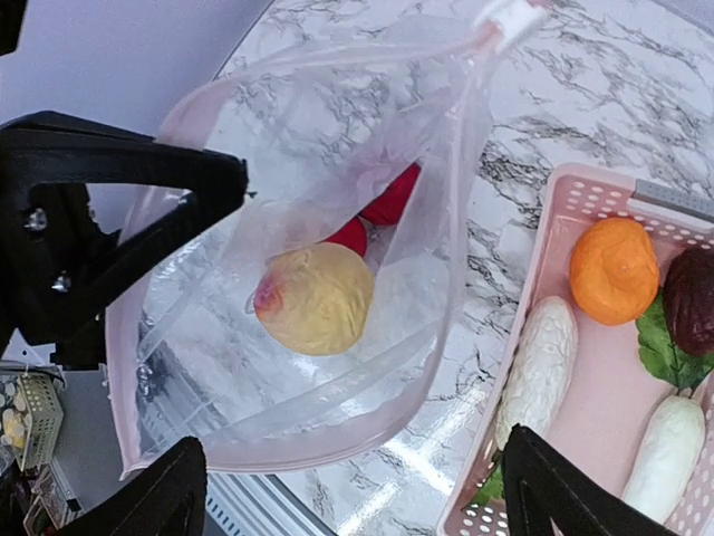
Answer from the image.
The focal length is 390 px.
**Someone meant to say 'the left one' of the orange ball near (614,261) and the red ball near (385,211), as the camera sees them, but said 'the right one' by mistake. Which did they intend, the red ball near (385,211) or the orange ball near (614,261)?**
The red ball.

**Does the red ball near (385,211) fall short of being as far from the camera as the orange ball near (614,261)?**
No.

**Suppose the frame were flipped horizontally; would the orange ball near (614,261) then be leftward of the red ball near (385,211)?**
Yes.

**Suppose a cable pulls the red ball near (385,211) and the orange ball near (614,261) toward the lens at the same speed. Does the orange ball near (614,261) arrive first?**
Yes.

